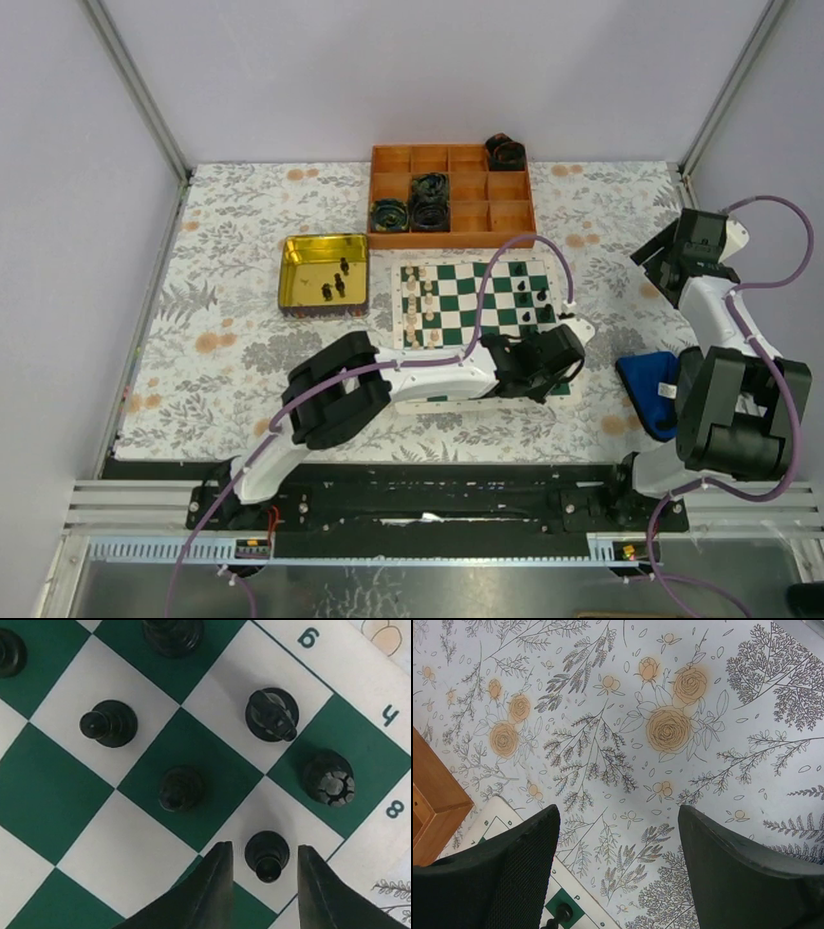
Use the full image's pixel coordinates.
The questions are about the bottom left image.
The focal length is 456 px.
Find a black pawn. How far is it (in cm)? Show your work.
Pixel: (266, 853)
Edges: (251, 838), (282, 869)
Apparent span = √((282 - 251)² + (869 - 838)²) = 44 px
Physical span ≈ 1.6 cm
Depth = focal length × physical span / apparent span = 456 × 1.6 / 44 = 16.6 cm
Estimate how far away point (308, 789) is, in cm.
15.7
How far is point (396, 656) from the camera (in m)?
0.154
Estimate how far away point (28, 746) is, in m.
0.155
